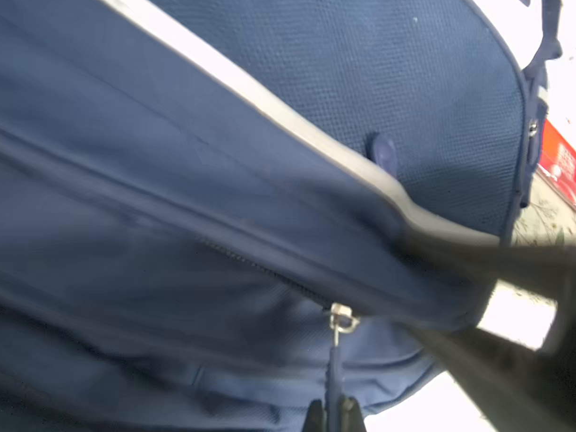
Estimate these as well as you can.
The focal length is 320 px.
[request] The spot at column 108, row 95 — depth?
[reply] 3.8 in
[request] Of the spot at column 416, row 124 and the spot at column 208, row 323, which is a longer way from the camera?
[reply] the spot at column 416, row 124
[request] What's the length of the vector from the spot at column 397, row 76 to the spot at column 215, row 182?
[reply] 3.6 in
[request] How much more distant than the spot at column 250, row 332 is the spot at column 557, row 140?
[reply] 10.2 in
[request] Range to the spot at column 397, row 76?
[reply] 5.4 in
